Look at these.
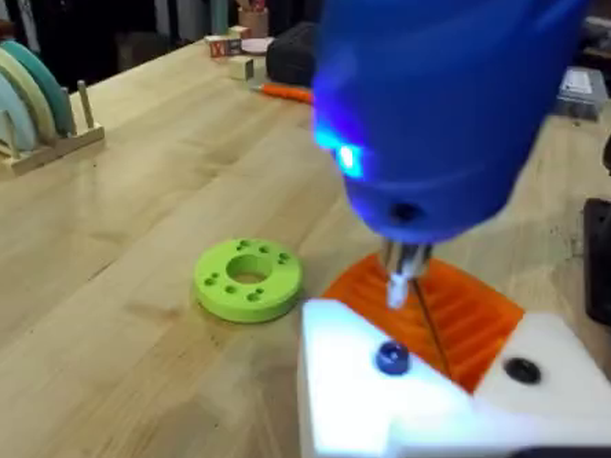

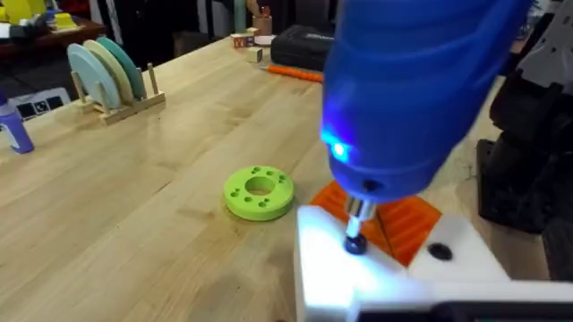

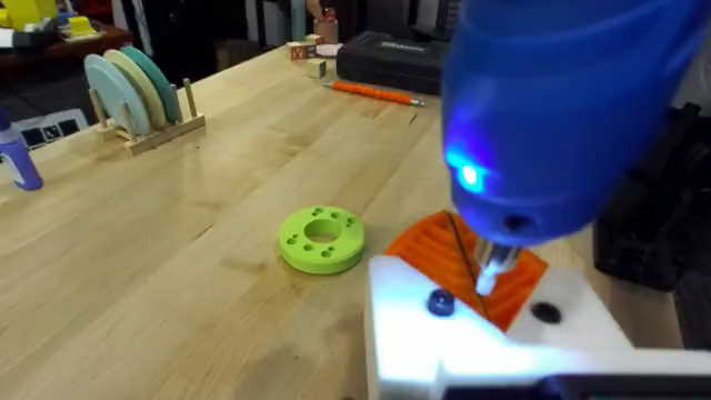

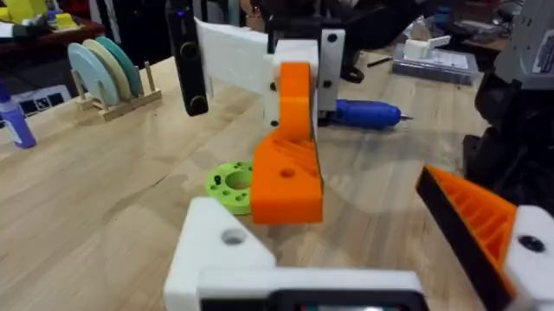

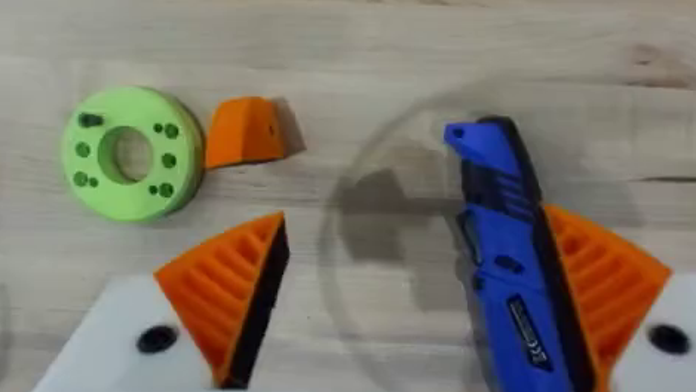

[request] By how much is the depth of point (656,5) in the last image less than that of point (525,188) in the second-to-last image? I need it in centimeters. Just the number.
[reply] 7.1
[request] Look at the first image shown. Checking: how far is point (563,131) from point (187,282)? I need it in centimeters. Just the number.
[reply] 59.8
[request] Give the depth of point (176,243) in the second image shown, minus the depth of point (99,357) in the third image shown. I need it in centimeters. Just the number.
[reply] 4.7
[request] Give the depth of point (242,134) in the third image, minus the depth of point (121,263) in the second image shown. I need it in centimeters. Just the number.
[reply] 27.8
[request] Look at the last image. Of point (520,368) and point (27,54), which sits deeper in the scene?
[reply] point (27,54)
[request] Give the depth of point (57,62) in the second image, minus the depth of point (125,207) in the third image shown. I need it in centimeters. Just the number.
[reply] 103.9
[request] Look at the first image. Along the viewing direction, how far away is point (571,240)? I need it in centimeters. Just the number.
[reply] 51.7
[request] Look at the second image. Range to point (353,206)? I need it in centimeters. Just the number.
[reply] 11.0
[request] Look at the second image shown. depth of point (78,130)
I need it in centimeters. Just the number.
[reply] 53.8
